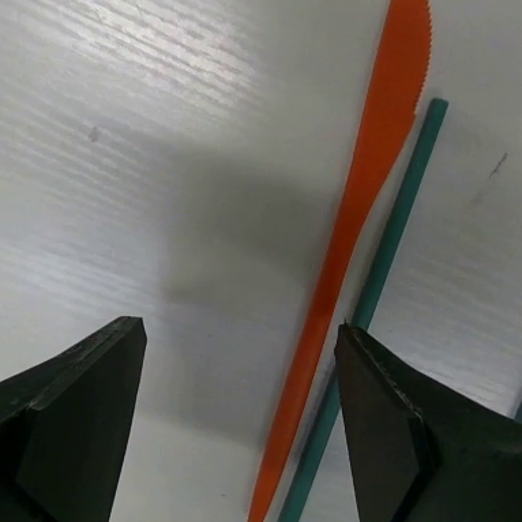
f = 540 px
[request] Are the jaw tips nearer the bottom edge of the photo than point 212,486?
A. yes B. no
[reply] B. no
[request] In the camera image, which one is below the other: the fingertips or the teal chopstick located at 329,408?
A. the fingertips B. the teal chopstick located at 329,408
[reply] B. the teal chopstick located at 329,408
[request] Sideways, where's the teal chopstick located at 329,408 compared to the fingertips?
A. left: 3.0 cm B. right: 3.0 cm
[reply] B. right: 3.0 cm
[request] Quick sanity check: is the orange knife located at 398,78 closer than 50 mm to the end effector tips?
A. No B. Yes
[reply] A. No
